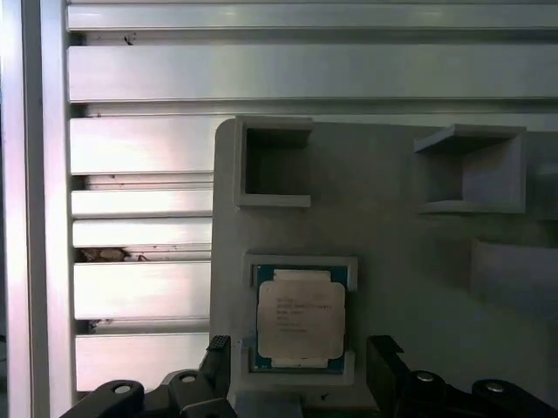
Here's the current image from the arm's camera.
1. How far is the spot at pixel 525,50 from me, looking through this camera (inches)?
Approx. 7.6 in
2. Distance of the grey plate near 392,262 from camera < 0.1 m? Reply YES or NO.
NO
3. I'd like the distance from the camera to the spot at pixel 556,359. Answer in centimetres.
Approx. 18.9 cm
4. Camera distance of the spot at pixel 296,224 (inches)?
Approx. 7.2 in
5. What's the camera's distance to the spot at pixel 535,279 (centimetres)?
Approx. 14.4 cm
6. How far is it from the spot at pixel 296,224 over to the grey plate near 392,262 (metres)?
Approx. 0.056 m
